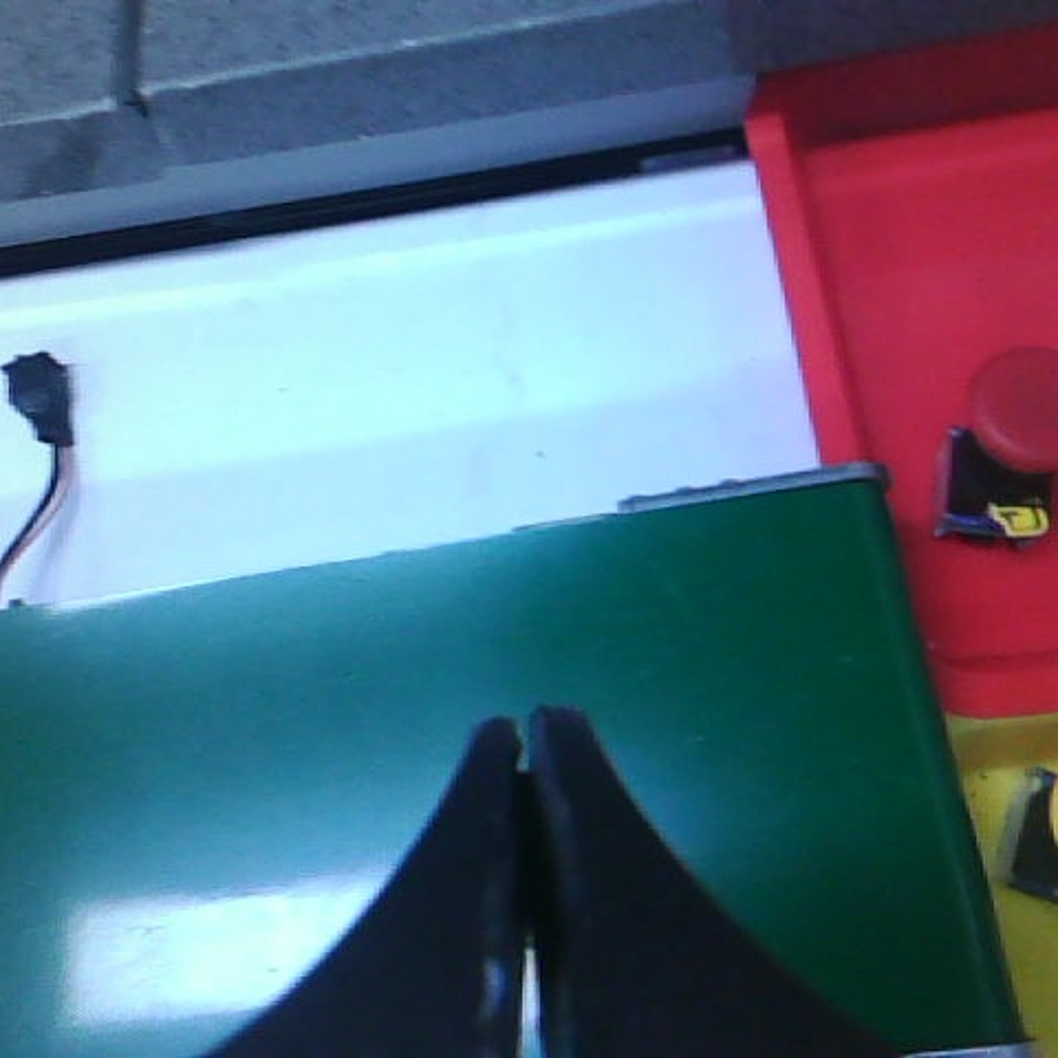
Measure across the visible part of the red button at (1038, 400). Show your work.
Physical size: about 3.7 cm
Edges: (1038, 349), (1038, 472)
Apparent size = 472 - 349 = 123 px
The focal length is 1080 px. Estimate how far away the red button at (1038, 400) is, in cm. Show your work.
Depth = focal length * physical size / apparent size = 1080 * 3.7 / 123 = 32.5 cm
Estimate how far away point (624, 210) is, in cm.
44.2
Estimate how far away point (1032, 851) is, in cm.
30.7
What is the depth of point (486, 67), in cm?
37.3
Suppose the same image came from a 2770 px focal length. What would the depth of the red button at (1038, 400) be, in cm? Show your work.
Depth = focal length * physical size / apparent size = 2770 * 3.7 / 123 = 83.3 cm
